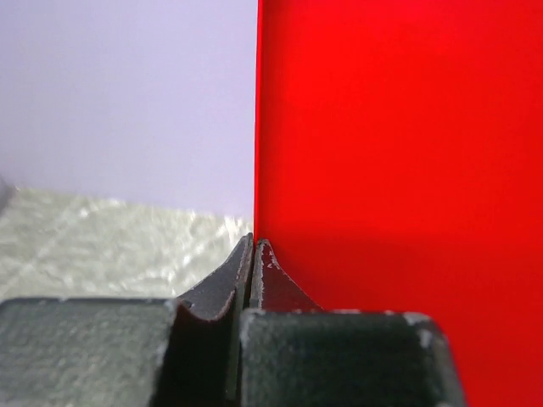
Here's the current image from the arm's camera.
How far does the camera sit from pixel (x=433, y=216)? (Unit: cm) Format: JSON
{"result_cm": 15.7}
pixel (x=242, y=51) or pixel (x=35, y=270) nearer to camera
Format: JSON
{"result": "pixel (x=242, y=51)"}
Based on this photo, what's the distance between pixel (x=433, y=216) and pixel (x=208, y=239)? (Unit: cm) Format: JSON
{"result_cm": 56.3}
Distance of pixel (x=242, y=51) relative to pixel (x=35, y=270)? (Unit: cm) Format: JSON
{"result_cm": 49.4}
Please tell me whether pixel (x=208, y=239) or pixel (x=166, y=341) is farther from the camera. Format: JSON
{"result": "pixel (x=208, y=239)"}
Which of pixel (x=450, y=105) and pixel (x=32, y=62) is at the front, depth-wise? Format: JSON
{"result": "pixel (x=450, y=105)"}
Estimate the real-world distance between pixel (x=32, y=62) and pixel (x=166, y=341). (Unit: cm) Format: JSON
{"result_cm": 57.3}
